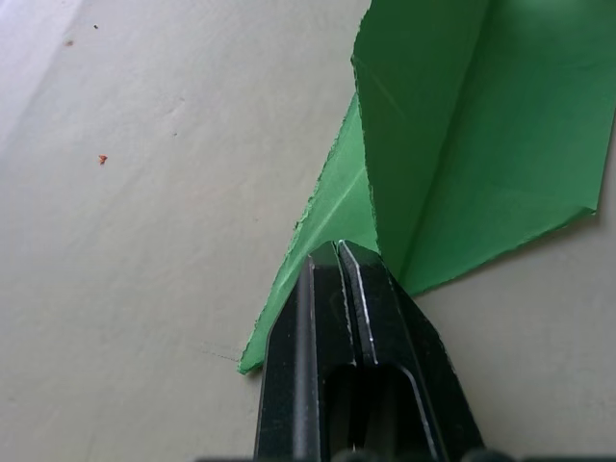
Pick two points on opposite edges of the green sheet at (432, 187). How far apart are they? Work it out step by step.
Physical size ~ 6.6 cm
Opposite edges: (331, 152), (551, 230)
Apparent size = sqrt((551 - 331)**2 + (230 - 152)**2) = 233 px
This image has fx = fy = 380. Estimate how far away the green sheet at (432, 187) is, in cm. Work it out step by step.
Distance from the camera = focal length * physical size / apparent size = 380 * 6.6 / 233 = 10.8 cm
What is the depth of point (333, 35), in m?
0.142
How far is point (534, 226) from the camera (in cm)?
10.0
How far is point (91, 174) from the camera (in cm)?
14.0
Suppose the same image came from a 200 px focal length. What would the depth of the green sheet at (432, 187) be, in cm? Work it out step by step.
Distance from the camera = focal length * physical size / apparent size = 200 * 6.6 / 233 = 5.7 cm
